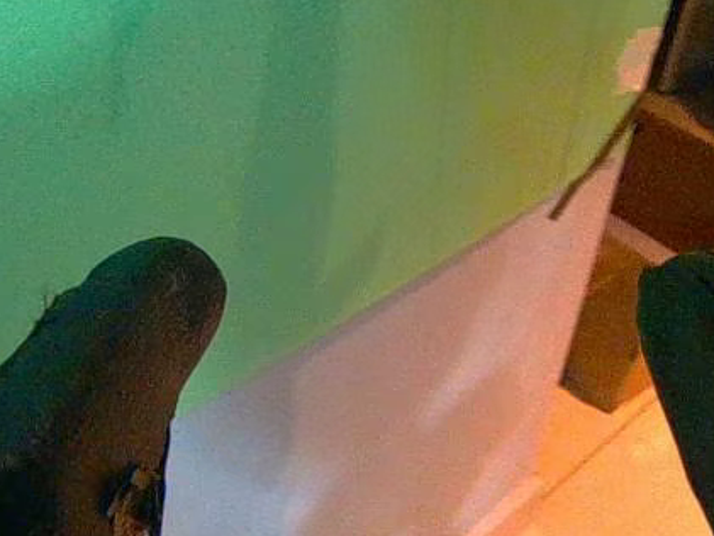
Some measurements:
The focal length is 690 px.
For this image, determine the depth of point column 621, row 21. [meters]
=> It's about 0.382 m away.
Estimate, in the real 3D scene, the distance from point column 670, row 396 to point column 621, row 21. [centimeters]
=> 34.8 cm
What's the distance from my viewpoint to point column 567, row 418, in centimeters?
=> Around 90.6 cm.
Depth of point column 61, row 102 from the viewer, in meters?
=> It's about 0.206 m away.
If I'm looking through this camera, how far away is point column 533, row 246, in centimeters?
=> It's about 48.6 cm away.
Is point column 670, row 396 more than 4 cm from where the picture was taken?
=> yes
